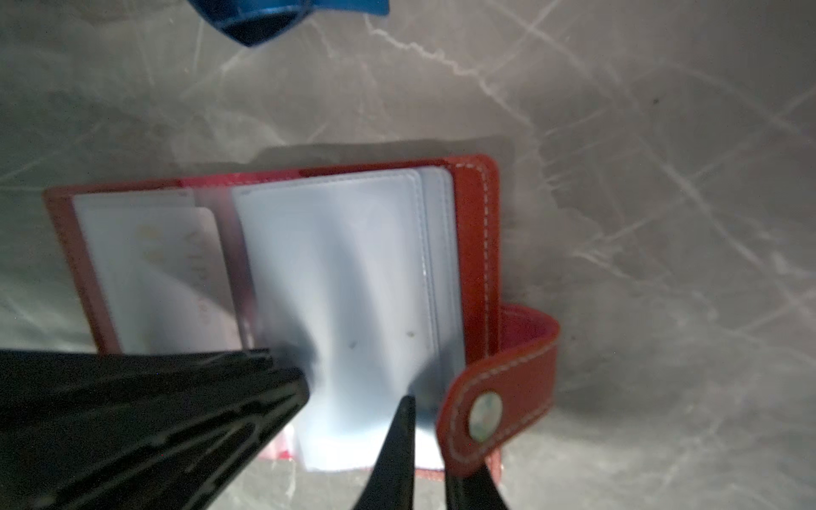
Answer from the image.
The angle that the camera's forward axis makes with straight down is 20°.
